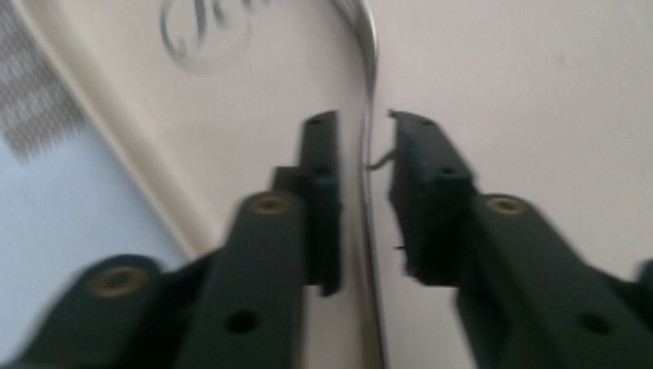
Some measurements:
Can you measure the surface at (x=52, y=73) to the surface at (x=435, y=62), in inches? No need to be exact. 5 in
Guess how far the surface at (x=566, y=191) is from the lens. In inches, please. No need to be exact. 6 in
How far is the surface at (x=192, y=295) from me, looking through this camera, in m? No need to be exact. 0.07 m
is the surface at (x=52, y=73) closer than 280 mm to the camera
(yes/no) yes
